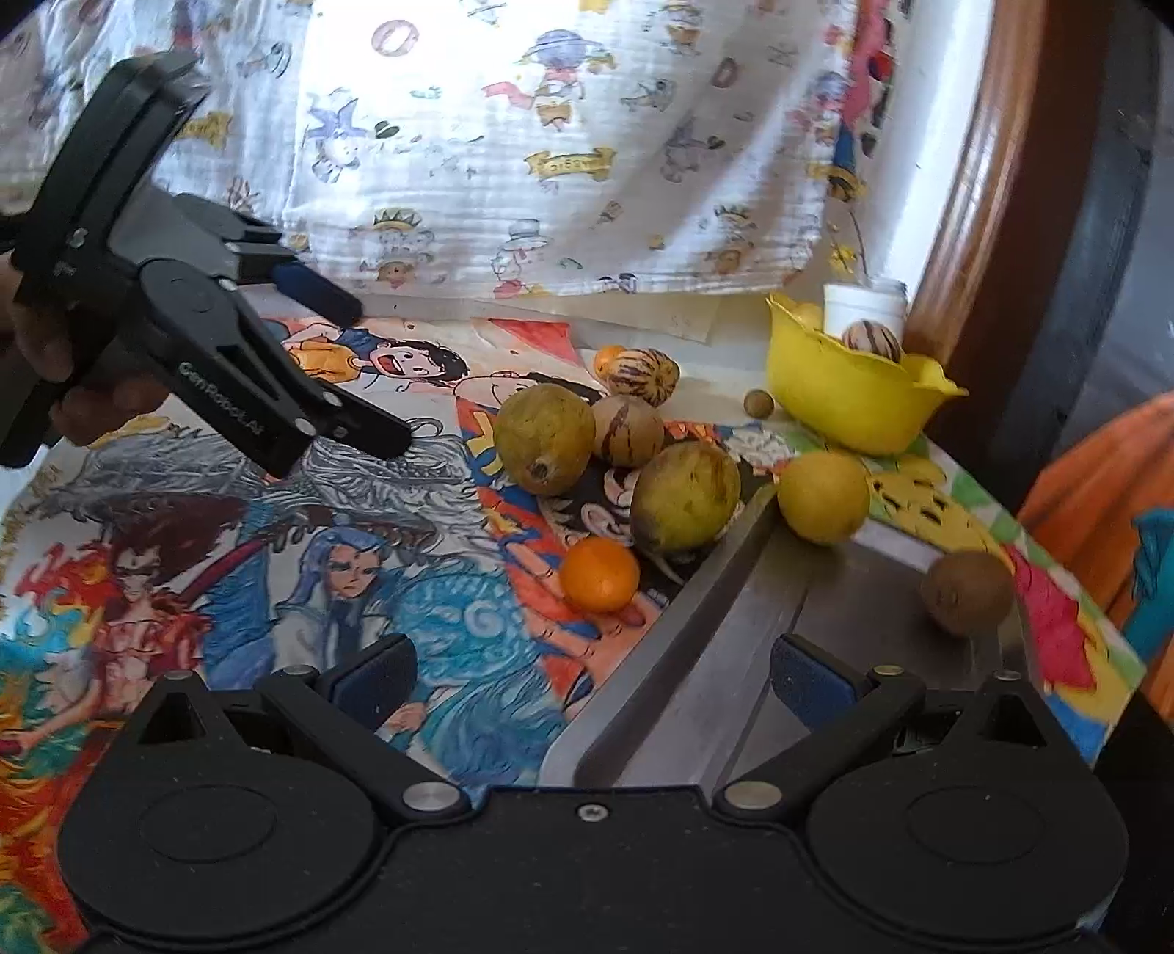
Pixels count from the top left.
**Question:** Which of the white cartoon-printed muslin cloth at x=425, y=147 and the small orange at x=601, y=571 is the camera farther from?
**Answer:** The white cartoon-printed muslin cloth

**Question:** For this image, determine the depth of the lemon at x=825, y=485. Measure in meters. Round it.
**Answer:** Approx. 0.30 meters

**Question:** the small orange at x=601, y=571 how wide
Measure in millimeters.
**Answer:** Approx. 33 millimeters

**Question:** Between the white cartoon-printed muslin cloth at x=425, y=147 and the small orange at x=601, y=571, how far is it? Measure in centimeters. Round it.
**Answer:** Approx. 33 centimeters

